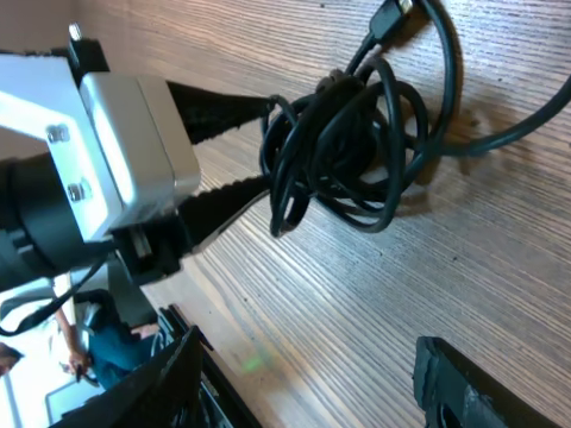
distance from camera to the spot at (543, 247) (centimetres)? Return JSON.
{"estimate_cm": 16.5}
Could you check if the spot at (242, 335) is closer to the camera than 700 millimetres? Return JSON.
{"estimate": true}
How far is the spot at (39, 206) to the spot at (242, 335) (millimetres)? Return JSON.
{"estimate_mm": 279}
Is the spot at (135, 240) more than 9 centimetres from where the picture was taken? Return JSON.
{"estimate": true}
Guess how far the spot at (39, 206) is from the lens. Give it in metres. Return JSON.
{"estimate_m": 0.171}
